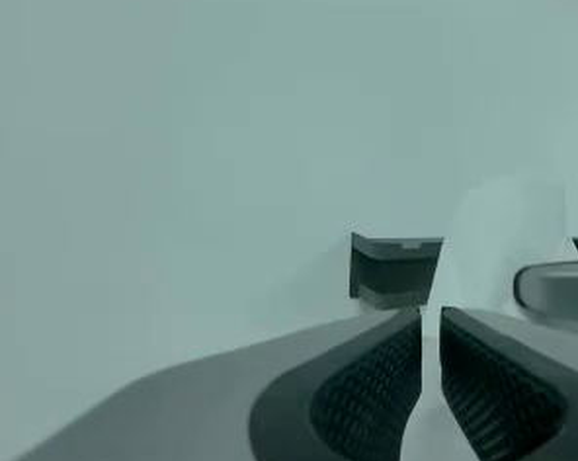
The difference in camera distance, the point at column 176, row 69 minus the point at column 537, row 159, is -78 mm.
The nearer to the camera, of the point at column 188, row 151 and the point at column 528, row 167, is the point at column 188, row 151.
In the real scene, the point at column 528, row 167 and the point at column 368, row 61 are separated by 405 mm, point to point.
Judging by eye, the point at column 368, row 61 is 401 mm from the camera.
